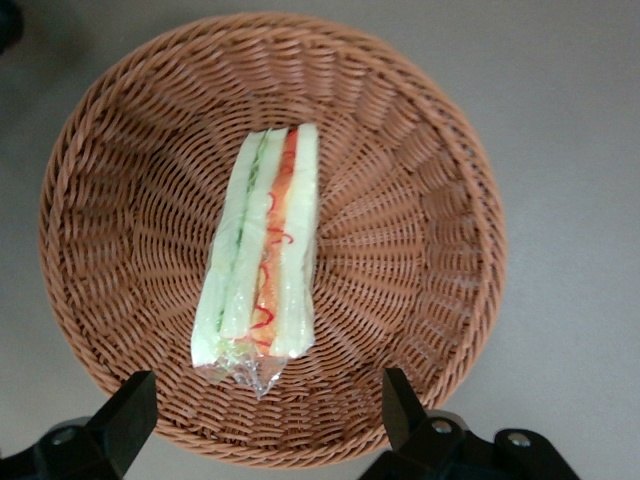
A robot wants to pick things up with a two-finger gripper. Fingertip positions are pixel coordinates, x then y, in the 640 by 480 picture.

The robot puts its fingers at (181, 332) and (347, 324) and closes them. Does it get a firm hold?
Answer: Yes

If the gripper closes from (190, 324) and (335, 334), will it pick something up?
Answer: Yes

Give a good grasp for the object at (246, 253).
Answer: [[184, 289], [335, 280]]

